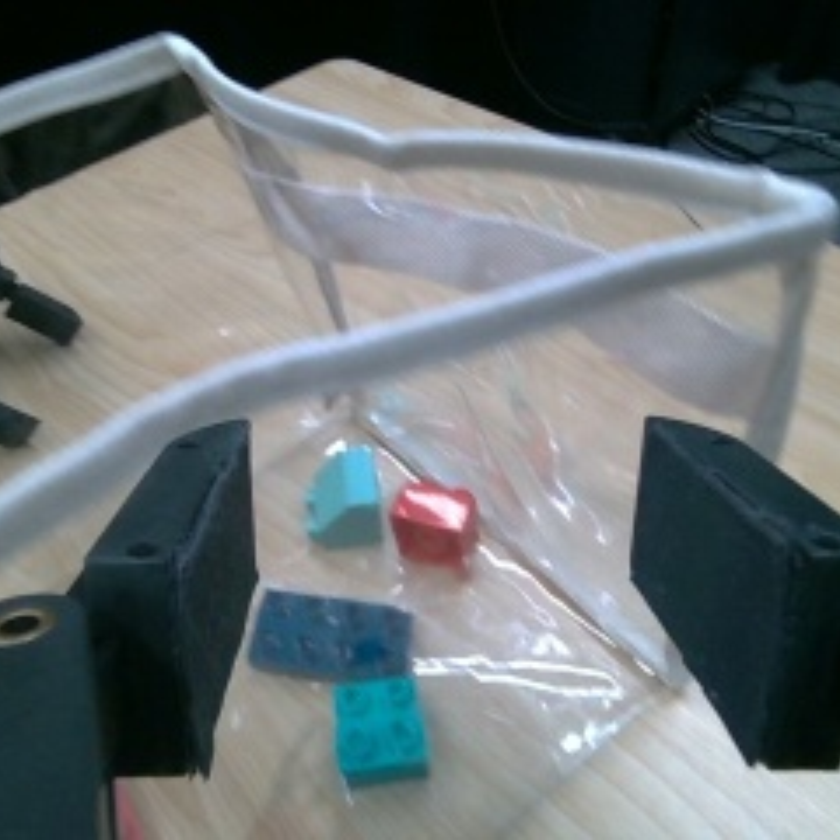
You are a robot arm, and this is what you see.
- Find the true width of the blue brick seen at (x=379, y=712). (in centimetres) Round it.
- Approximately 3 centimetres
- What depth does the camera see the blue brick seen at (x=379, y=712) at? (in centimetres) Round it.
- Approximately 27 centimetres
